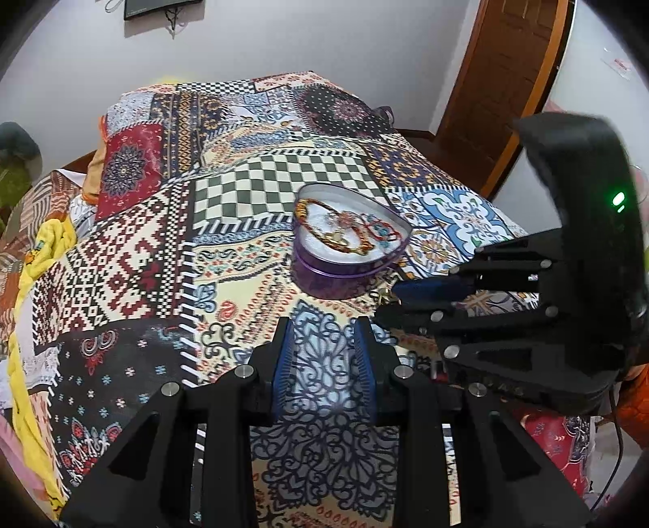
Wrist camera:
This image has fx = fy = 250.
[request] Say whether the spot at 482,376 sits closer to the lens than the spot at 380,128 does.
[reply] Yes
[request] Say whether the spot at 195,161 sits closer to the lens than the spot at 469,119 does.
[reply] Yes
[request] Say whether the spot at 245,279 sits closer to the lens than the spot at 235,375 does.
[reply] No
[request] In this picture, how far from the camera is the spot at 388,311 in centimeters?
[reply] About 15.0cm
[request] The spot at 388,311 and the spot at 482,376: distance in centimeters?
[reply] About 7.7cm
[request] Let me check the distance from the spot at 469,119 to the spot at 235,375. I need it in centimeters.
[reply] About 215.5cm
